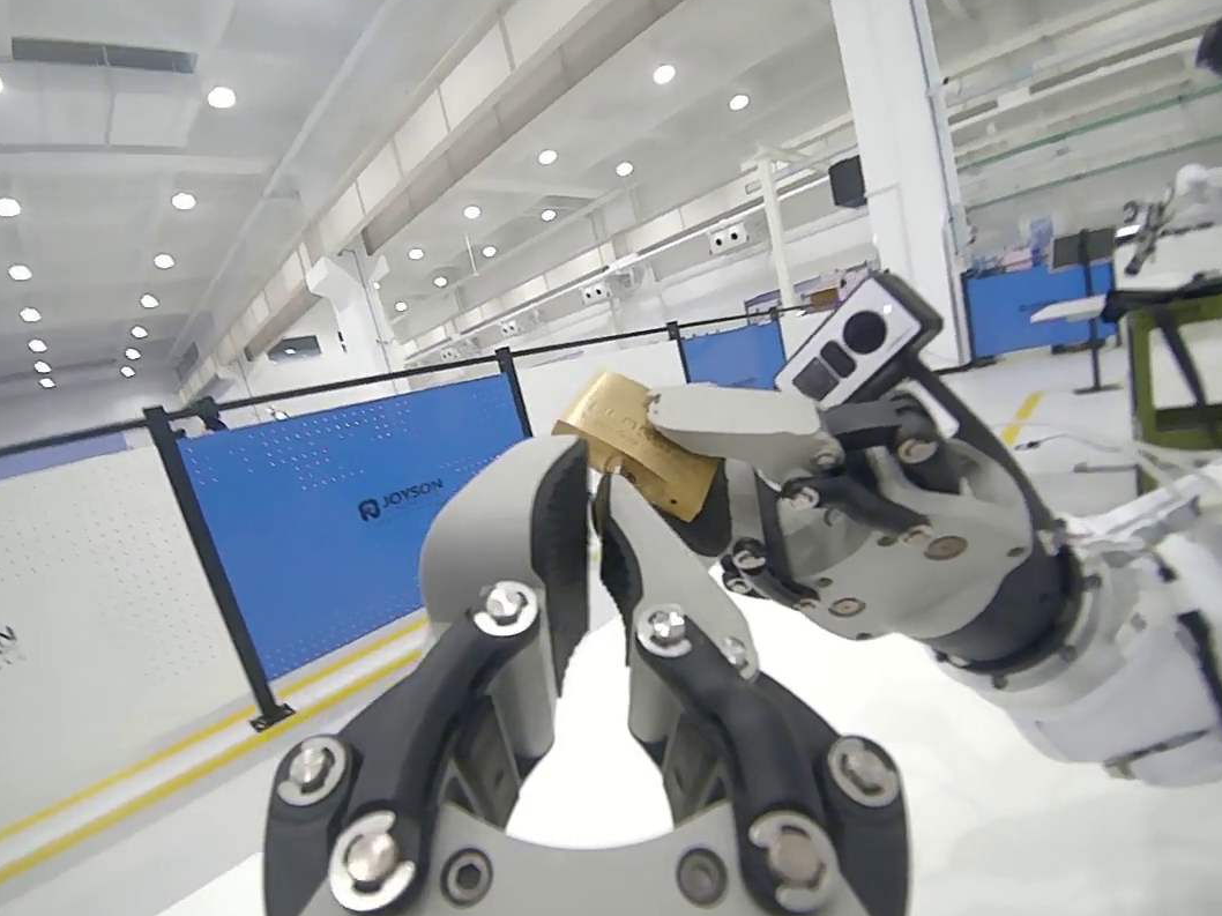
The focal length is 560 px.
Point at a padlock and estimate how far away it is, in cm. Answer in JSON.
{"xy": [624, 433], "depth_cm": 15.2}
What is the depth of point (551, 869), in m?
0.060
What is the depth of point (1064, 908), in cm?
26.7
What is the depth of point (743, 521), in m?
0.180
